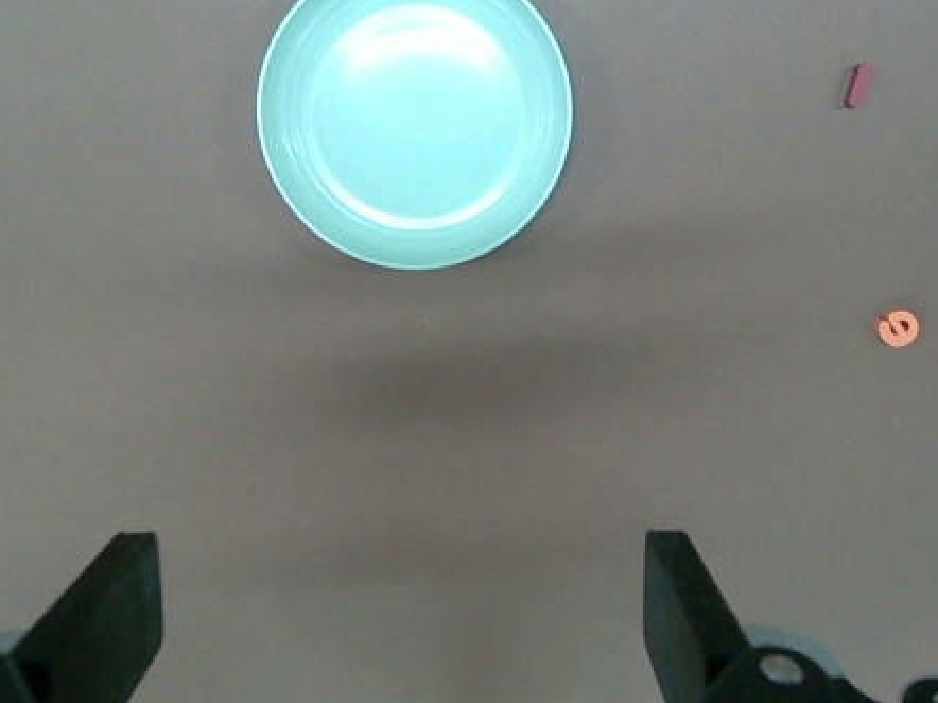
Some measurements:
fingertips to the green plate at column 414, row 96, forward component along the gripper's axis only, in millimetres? About 379 millimetres along the axis.
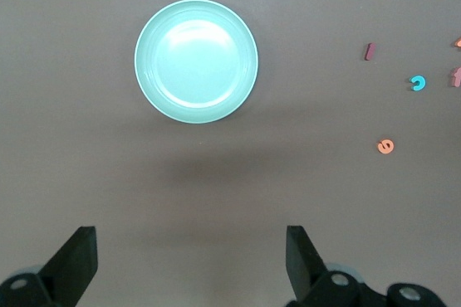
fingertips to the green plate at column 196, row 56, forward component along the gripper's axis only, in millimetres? About 379 millimetres along the axis.
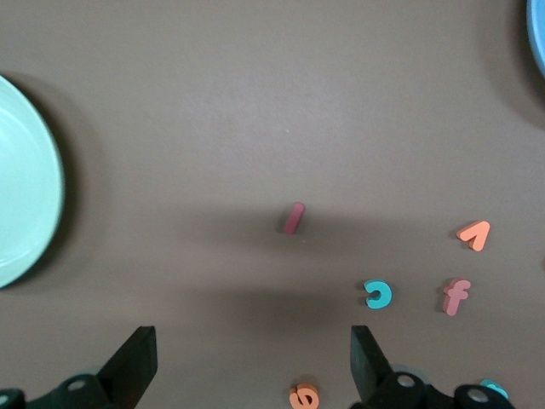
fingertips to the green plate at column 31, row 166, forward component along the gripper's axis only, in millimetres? About 123 millimetres along the axis.
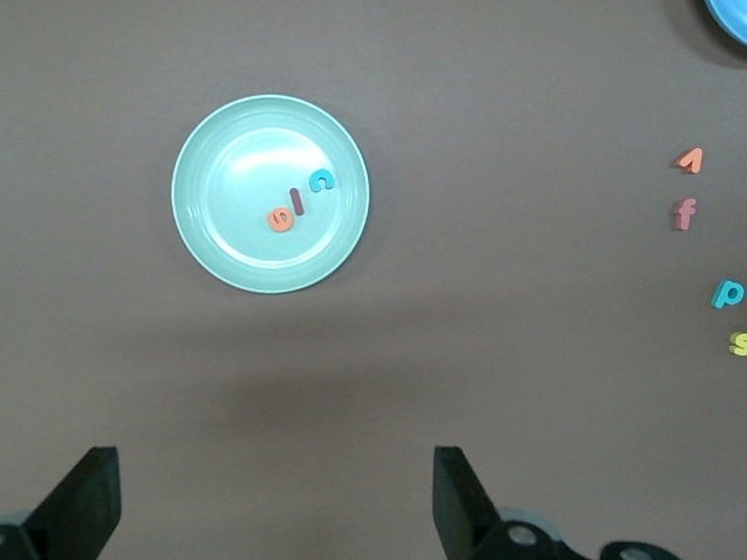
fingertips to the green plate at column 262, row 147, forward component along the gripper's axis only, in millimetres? About 395 millimetres along the axis.
